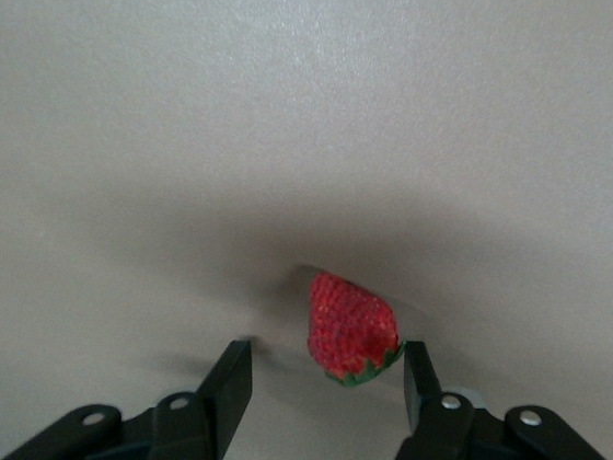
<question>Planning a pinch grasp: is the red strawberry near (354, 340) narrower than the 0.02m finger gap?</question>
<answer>no</answer>
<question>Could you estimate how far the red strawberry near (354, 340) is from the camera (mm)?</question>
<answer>Roughly 139mm from the viewpoint.</answer>
